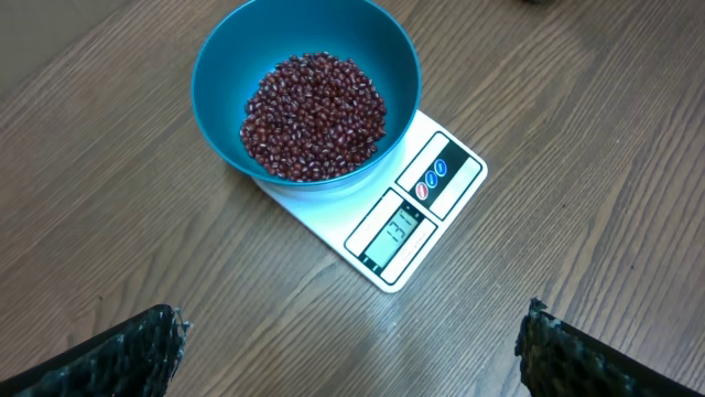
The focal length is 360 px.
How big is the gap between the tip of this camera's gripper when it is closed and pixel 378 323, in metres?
0.224

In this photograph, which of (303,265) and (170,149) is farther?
(170,149)

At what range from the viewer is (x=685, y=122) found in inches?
14.17

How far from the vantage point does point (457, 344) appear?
301mm

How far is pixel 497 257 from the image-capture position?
32.2 centimetres

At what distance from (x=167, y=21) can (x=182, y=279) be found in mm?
291

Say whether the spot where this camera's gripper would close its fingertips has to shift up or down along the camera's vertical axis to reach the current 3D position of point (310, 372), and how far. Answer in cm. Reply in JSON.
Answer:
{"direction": "down", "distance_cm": 10.9}

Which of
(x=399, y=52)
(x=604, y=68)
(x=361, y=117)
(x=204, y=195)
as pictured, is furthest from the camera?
(x=604, y=68)

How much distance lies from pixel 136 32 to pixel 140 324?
1.414ft

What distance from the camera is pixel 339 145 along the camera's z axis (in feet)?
0.972

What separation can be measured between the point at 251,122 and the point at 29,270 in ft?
0.802

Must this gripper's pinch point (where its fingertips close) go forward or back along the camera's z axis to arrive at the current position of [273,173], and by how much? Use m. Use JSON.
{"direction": "forward", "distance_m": 0.198}

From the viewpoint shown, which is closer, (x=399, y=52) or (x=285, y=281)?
(x=399, y=52)

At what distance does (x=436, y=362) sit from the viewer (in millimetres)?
297

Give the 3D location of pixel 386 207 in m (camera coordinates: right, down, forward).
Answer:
(0.028, 0.007, 0.314)

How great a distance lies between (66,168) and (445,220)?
37.0 cm

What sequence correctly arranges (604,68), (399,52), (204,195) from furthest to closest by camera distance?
(604,68) → (204,195) → (399,52)

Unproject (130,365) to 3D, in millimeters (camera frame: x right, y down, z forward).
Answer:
(-49, 36, 77)

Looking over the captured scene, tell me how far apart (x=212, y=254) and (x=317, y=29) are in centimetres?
22.1

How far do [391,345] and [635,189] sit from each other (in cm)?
27.6

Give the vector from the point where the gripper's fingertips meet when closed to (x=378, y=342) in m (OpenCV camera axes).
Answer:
(0.021, 0.087, 0.207)

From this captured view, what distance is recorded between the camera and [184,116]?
36.6cm

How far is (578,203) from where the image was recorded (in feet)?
1.104

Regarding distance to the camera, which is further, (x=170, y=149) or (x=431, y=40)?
(x=431, y=40)

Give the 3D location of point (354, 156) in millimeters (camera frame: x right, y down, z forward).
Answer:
(0, -36, 298)

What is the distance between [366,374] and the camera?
0.295 m

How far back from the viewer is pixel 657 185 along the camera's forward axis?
0.341m
